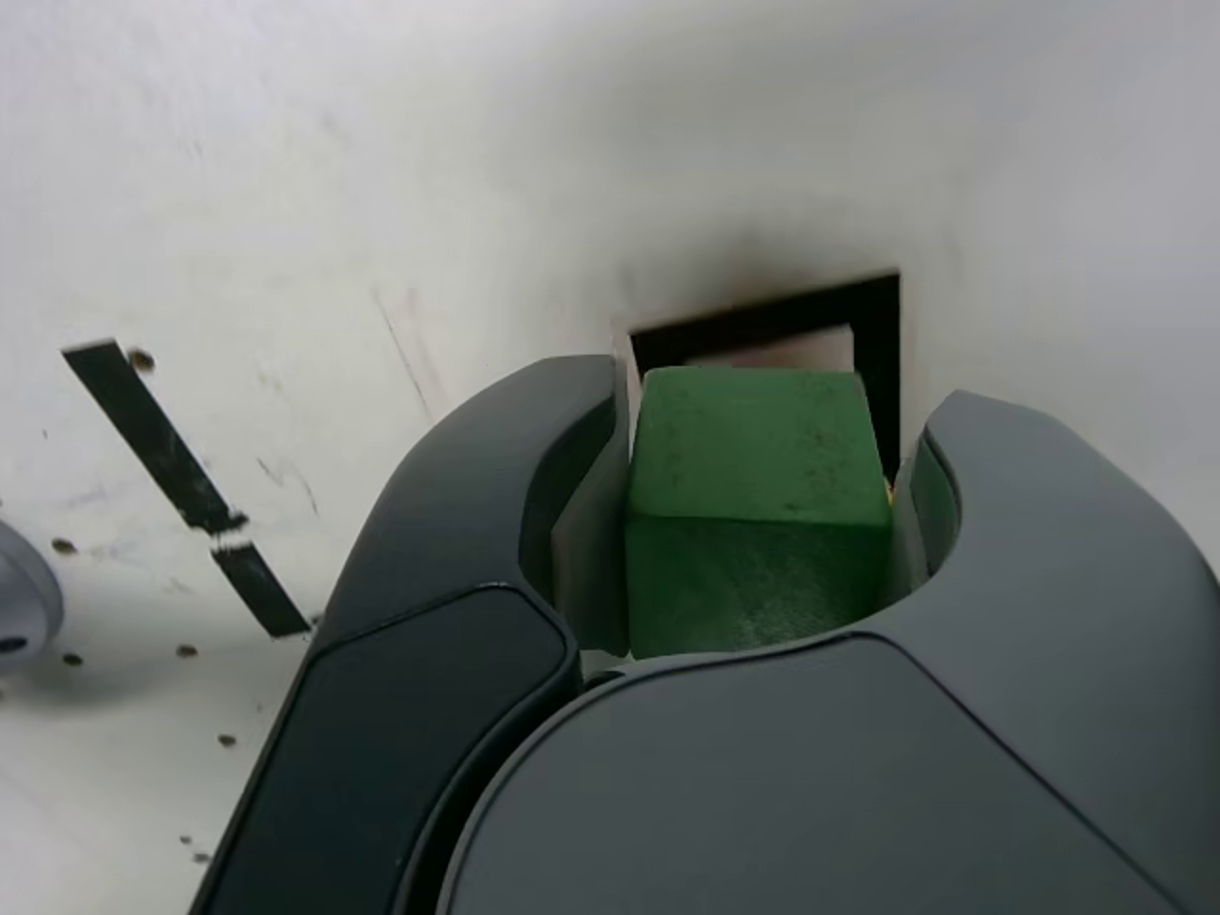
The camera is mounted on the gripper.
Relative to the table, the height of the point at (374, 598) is eighteen centimetres.
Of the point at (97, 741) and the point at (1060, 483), the point at (97, 741) is lower.
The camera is twenty-four centimetres above the table.
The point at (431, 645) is nineteen centimetres above the table.
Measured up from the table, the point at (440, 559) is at eighteen centimetres.
